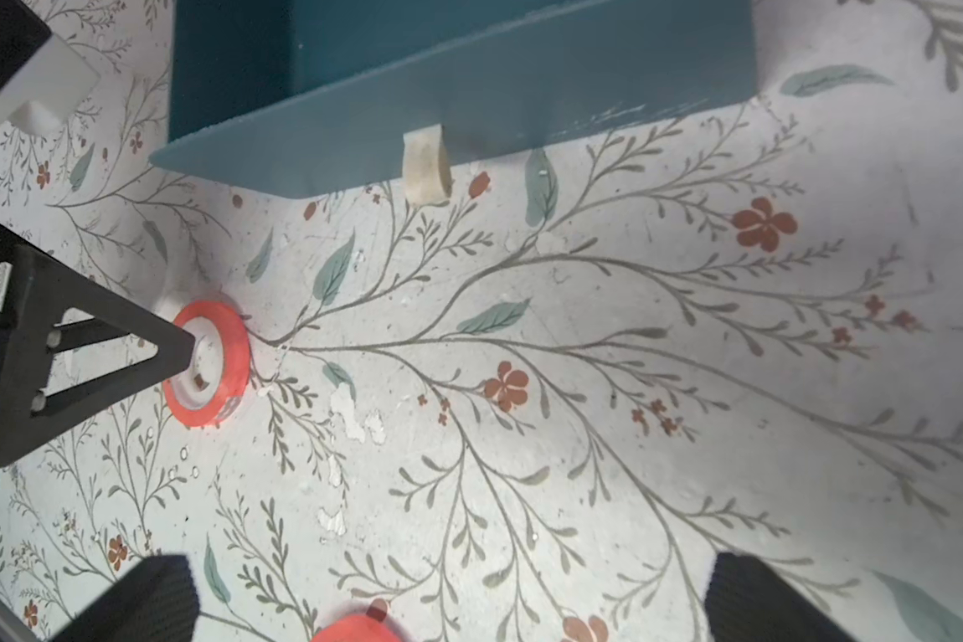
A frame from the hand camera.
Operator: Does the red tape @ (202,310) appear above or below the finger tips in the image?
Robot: The red tape @ (202,310) appears above the finger tips in the image.
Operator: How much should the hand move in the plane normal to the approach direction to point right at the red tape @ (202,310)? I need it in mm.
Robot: Shift 123mm to the left and 52mm down.
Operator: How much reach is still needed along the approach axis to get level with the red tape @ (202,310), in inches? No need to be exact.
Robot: Approx. 7in.
